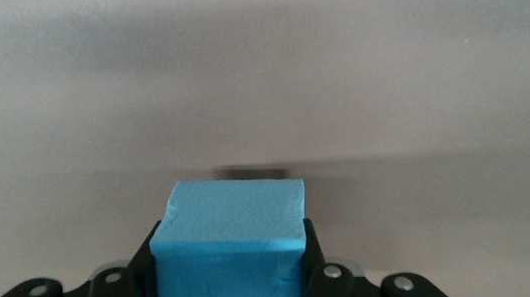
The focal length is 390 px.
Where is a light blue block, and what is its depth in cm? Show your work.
Position in the image: (229, 240)
Edges: (154, 256), (301, 256)
Span in pixels = 301 - 154 = 147 px
True span ≈ 4.5 cm
Depth = focal length * true span / span in pixels = 390 * 4.5 / 147 = 11.9 cm
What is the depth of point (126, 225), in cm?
21.5
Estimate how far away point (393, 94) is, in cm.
17.1
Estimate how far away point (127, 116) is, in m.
0.193
